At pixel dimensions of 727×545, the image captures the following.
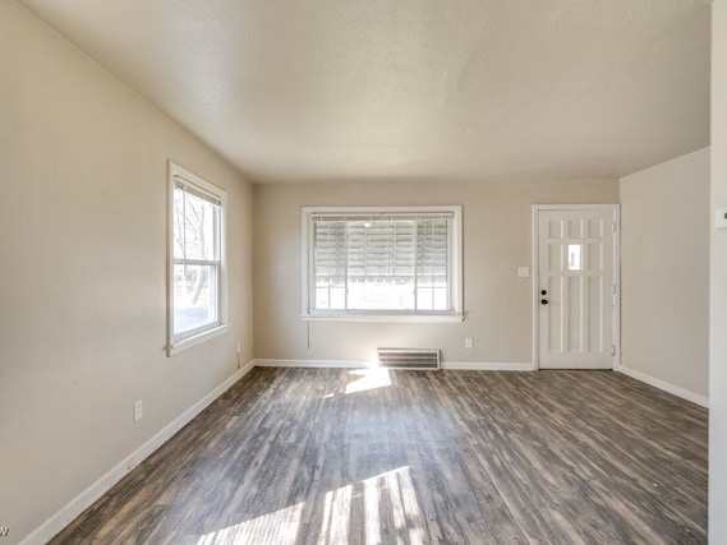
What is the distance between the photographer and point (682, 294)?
3.60 meters

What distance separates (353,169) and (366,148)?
2.28 feet

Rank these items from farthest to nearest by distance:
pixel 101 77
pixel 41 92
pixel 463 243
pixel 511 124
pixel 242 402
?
pixel 463 243 → pixel 242 402 → pixel 511 124 → pixel 101 77 → pixel 41 92

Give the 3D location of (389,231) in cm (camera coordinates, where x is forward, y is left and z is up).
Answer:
(461, -32, 53)

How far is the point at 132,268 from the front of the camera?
219 cm

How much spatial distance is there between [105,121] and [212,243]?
5.49 feet

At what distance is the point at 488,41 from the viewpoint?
1.73 metres

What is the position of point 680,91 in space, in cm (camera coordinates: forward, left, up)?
(229, -196, 113)

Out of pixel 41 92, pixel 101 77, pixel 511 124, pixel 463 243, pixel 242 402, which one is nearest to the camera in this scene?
pixel 41 92

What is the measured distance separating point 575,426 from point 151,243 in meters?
3.57

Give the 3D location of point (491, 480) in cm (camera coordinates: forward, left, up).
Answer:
(216, -76, -125)

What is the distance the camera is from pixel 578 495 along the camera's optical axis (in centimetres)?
204

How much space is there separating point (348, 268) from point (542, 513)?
3.24 m

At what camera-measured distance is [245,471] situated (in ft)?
7.12

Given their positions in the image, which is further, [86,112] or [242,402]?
[242,402]

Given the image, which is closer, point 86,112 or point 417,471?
point 86,112

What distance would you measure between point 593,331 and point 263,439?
13.3ft

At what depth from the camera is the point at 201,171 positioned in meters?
3.10

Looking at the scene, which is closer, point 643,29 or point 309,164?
point 643,29

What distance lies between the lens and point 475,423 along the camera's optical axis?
9.76ft

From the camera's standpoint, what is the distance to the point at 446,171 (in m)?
4.05

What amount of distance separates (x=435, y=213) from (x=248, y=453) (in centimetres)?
342

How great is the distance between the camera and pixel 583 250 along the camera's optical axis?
4.47 meters
